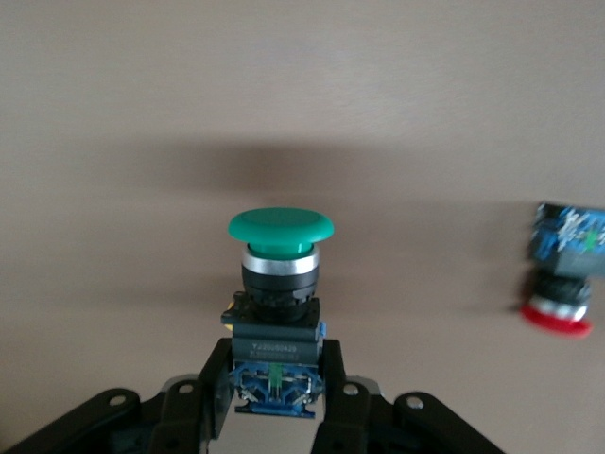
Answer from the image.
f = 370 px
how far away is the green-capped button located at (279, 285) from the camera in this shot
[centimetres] It's 12.9 cm away.
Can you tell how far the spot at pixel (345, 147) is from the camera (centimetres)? Maybe 22.1 cm.
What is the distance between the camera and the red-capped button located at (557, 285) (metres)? That's 0.220 m.
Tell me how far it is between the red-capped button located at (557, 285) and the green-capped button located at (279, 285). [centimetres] That's roughly 18.6 cm.
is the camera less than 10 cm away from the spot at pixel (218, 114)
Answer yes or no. no
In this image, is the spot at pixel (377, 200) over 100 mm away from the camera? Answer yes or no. yes
